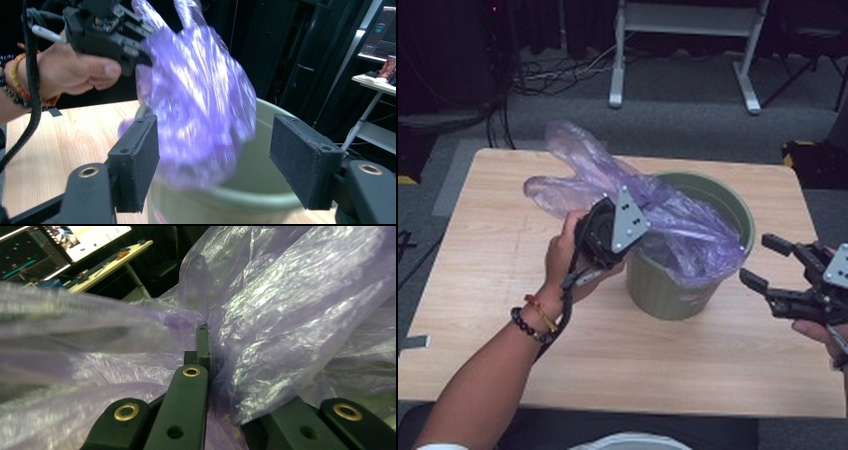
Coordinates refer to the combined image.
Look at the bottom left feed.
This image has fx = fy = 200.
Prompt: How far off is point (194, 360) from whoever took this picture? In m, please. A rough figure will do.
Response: Depth: 0.09m.

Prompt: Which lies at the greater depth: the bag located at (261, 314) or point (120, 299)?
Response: Point (120, 299), I'd say.

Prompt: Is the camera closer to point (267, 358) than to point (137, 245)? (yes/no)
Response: yes

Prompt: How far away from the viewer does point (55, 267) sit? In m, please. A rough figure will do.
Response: Roughly 1.55m from the viewpoint.

